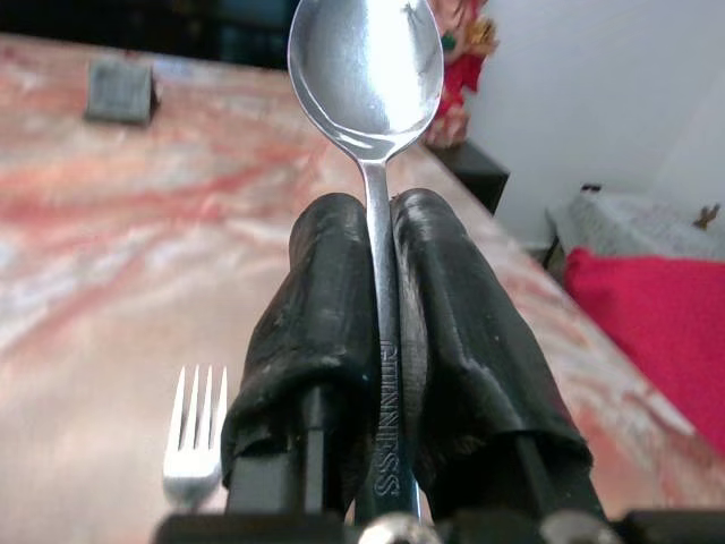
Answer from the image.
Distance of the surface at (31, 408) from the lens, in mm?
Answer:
Around 200 millimetres.
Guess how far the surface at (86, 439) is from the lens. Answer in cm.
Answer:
Maybe 19.2 centimetres.
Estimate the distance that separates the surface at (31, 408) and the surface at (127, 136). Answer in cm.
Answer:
Roughly 33.2 centimetres in a straight line.
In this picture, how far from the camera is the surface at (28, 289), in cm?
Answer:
Roughly 25.8 centimetres from the viewpoint.
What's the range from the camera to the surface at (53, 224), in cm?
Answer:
Roughly 31.2 centimetres from the viewpoint.
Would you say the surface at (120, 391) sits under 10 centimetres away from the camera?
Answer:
no
